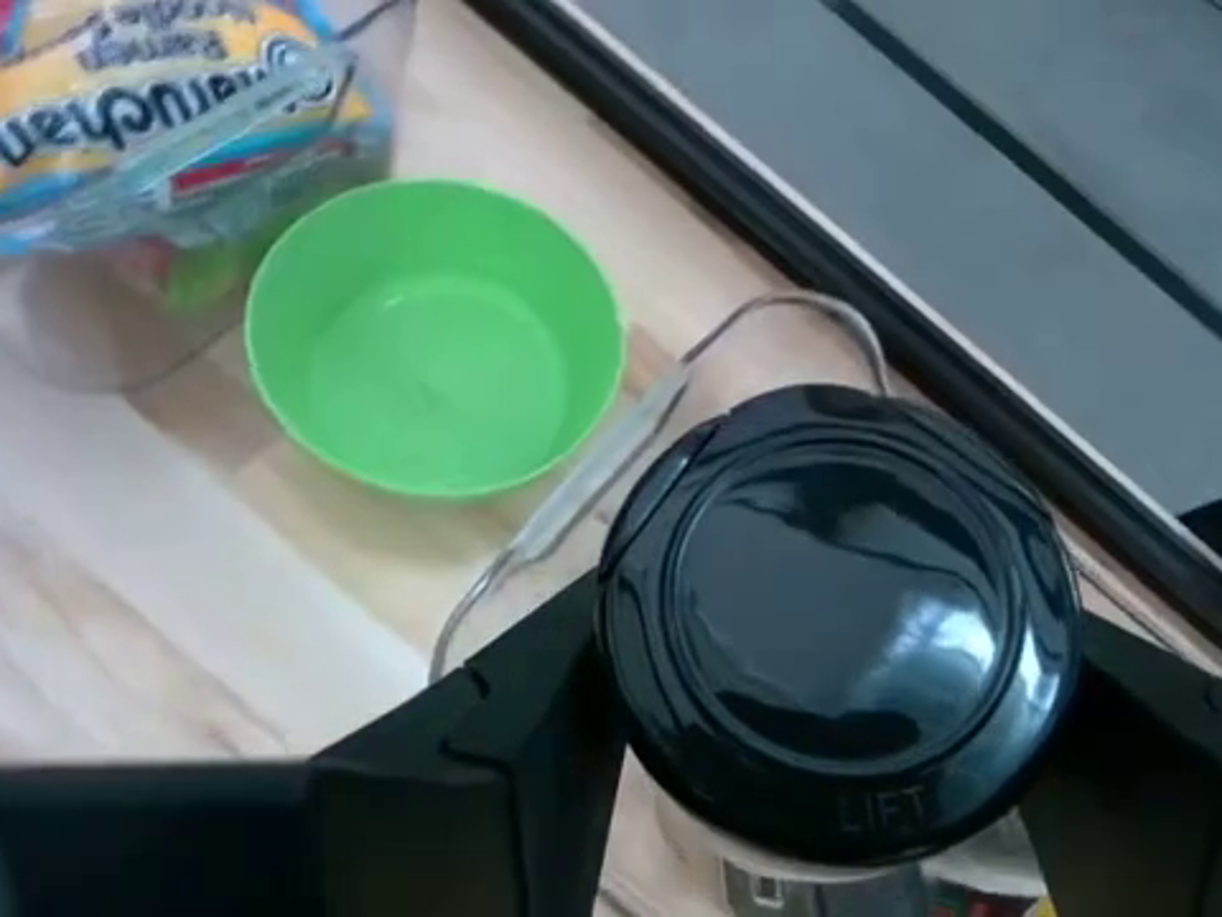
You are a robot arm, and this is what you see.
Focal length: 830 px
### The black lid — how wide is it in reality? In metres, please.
Around 0.043 metres

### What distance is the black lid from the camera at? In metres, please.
Around 0.075 metres

